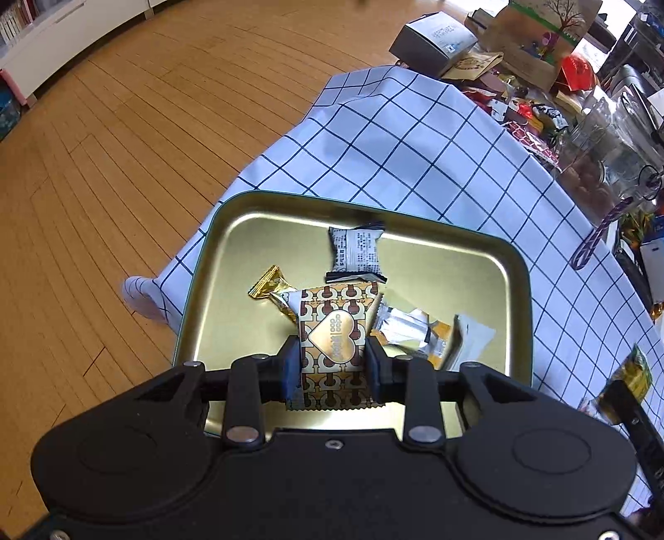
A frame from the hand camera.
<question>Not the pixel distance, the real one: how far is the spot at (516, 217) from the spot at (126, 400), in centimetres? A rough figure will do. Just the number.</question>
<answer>36</answer>
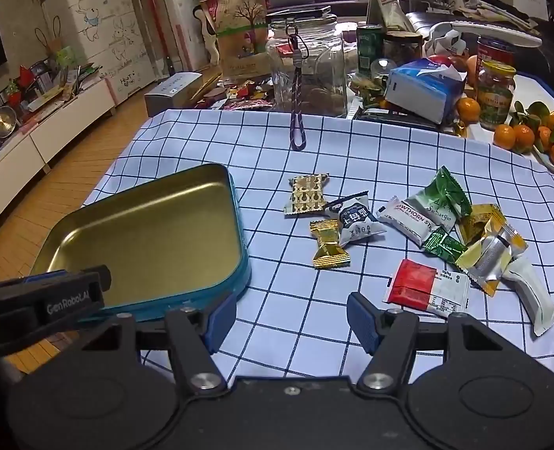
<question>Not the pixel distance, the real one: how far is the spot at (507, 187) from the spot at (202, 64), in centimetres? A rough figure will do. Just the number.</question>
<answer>258</answer>
